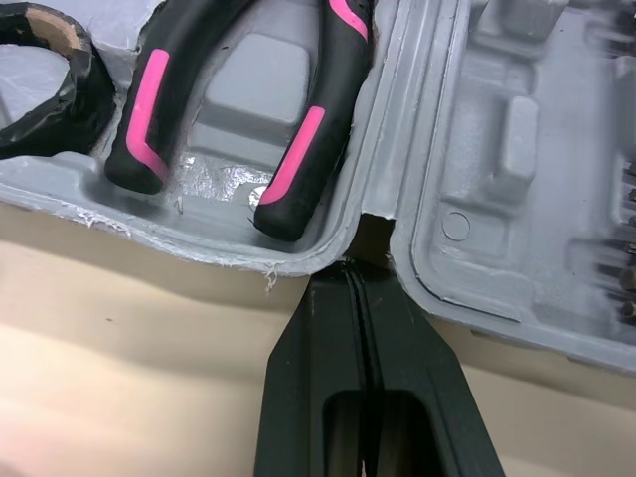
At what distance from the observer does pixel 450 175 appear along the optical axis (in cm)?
9.7

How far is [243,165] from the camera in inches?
3.87

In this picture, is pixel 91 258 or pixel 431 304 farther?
pixel 91 258

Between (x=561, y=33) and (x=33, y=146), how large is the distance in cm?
15.3

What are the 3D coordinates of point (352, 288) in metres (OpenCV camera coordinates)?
(0.007, 0.009, 0.076)

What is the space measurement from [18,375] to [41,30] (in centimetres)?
8.5

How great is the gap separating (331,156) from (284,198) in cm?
1.5

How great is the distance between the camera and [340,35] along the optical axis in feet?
0.31

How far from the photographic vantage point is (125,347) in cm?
9.8

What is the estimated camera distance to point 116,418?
3.66 inches

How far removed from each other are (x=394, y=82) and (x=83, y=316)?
9.7 cm

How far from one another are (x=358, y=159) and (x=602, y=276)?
2.78 inches

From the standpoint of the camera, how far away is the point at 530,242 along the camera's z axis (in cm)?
10.0

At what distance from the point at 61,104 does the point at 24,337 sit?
0.06 meters

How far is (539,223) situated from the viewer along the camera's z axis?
10.2cm

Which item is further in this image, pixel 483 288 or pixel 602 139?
pixel 602 139

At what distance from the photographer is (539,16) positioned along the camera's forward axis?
0.11 m

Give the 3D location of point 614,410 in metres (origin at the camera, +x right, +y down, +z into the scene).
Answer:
(0.075, 0.042, 0.095)

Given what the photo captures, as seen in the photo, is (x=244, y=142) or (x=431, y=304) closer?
(x=431, y=304)

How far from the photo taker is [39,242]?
0.334ft

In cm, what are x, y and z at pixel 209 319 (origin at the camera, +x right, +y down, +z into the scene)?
(-2.7, 2.0, 9.9)
